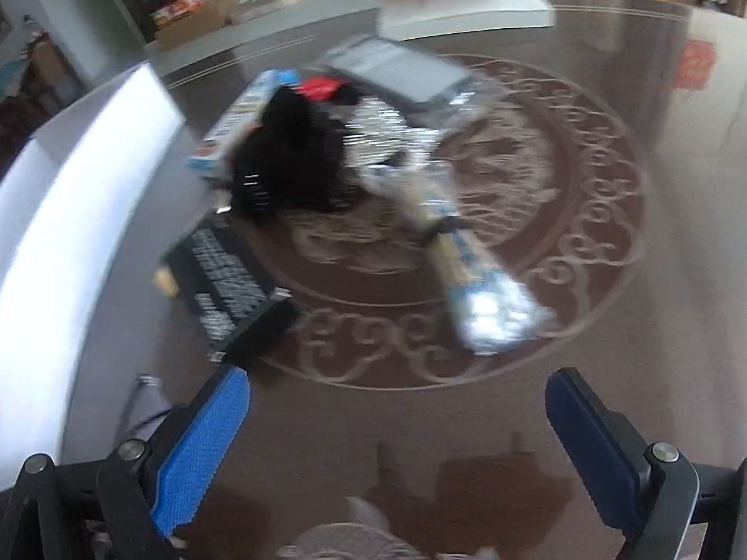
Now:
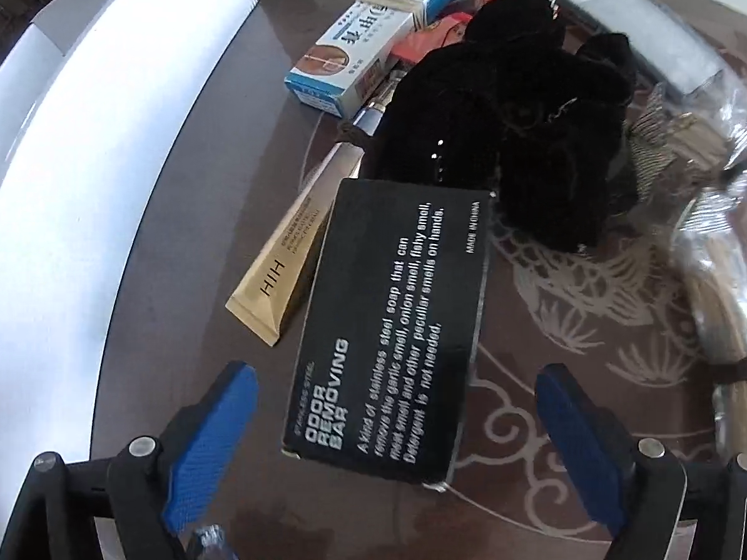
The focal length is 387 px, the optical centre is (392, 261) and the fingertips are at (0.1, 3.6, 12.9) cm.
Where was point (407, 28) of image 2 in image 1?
[252, 121]
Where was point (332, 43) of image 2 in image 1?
[212, 138]
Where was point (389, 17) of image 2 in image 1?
[244, 116]
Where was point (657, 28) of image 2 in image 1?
[415, 71]
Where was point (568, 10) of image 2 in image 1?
[355, 80]
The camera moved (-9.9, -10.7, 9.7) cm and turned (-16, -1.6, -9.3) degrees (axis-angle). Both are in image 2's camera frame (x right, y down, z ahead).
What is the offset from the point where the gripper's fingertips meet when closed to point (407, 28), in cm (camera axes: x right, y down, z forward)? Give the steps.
In image 1: (252, 121)
Lens distortion: too large to triangulate
Depth by eye ≈ 17.7 cm
Right of the camera ≈ 0.8 cm
Down from the camera ≈ -12.3 cm
From the fingertips = (right, down, depth) - fingertips = (0.8, -12.3, 17.7) - (0.1, 3.6, 12.9) = (0.7, -15.9, 4.8) cm
Between the fingers? no
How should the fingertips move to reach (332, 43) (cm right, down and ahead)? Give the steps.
In image 1: (212, 138)
Lens distortion: too large to triangulate
Depth by eye ≈ 17.6 cm
Right of the camera ≈ -3.1 cm
Down from the camera ≈ -11.3 cm
From the fingertips = (right, down, depth) - fingertips = (-3.1, -11.3, 17.6) - (0.1, 3.6, 12.9) = (-3.2, -14.9, 4.7) cm
Between the fingers? no
